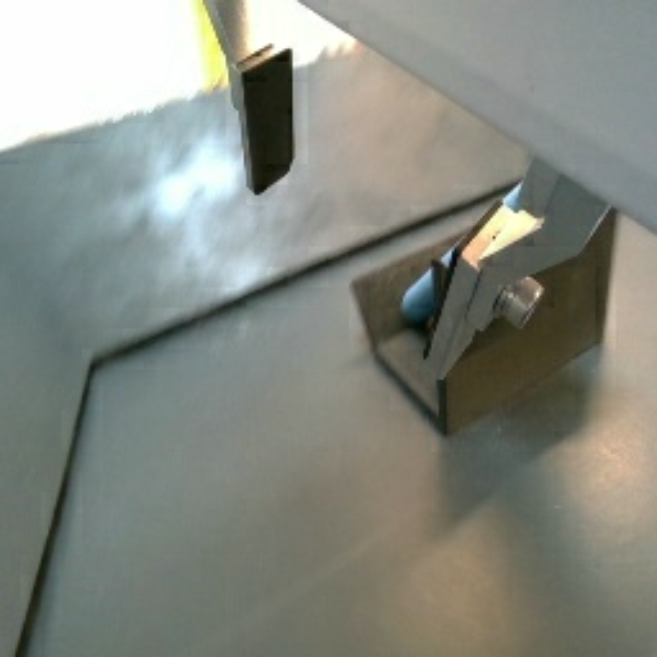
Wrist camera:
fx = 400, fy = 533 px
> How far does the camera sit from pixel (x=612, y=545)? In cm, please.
15.5cm
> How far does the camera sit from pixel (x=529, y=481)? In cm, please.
18.4cm
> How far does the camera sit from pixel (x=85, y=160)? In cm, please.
40.7cm
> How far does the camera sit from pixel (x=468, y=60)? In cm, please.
6.7cm
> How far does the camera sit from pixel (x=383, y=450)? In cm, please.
21.7cm
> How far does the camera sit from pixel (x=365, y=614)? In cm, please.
15.6cm
